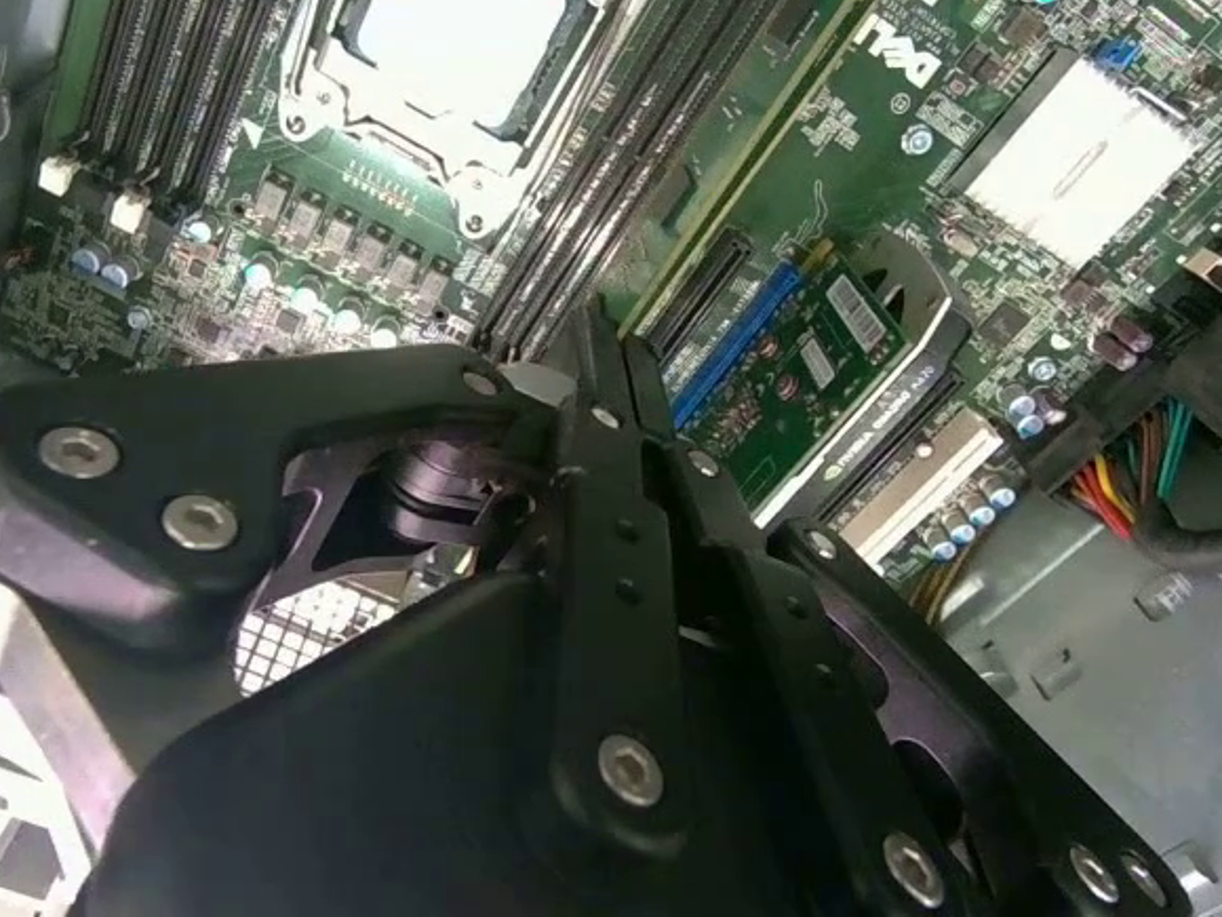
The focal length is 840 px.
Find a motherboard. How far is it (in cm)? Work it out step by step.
Position in the image: (881, 159)
Opposite edges: (22, 243), (1206, 243)
Apparent size = 1206 - 22 = 1184 px
Actual size ~ 34.9 cm
Depth = focal length * actual size / apparent size = 840 * 34.9 / 1184 = 24.8 cm
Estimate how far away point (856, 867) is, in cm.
6.4
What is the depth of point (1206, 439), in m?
0.236
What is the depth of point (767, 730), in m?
0.082
